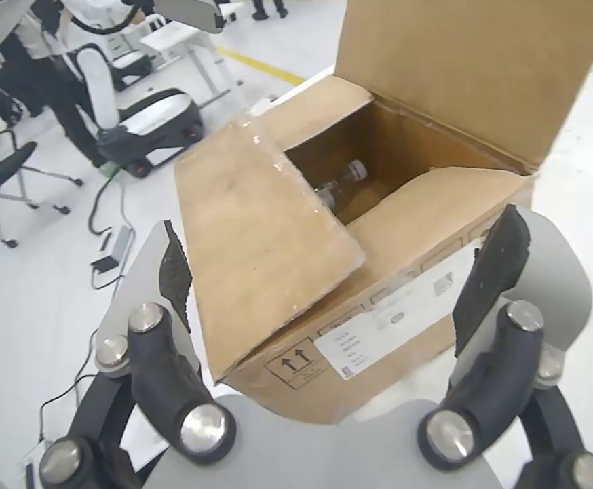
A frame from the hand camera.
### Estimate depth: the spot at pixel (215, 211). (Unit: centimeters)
Depth: 29.6 cm.

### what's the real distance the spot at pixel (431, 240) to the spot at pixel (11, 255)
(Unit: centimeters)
Just about 315.4 cm.

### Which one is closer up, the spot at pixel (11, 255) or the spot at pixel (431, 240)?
Pretty sure it's the spot at pixel (431, 240).

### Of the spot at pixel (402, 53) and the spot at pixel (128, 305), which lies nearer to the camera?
That would be the spot at pixel (128, 305).

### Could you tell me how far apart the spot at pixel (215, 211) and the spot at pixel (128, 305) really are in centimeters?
Close to 21.1 cm.

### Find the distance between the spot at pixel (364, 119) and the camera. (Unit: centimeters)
It's roughly 38.9 cm from the lens.

